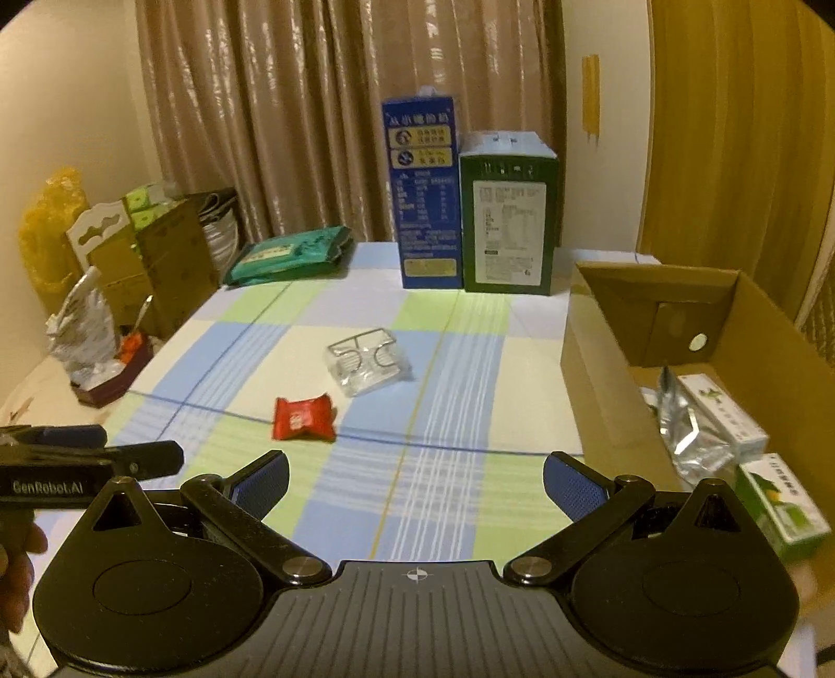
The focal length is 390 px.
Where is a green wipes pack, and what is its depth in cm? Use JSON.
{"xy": [287, 256], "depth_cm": 58.2}
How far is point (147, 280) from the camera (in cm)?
93.3
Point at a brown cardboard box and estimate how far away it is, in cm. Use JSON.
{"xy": [731, 334], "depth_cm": 32.0}
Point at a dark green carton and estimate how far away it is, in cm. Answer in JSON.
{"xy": [509, 219], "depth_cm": 44.8}
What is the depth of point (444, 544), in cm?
26.3
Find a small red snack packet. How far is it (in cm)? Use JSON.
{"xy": [304, 418], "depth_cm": 35.2}
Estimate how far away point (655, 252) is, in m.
0.580
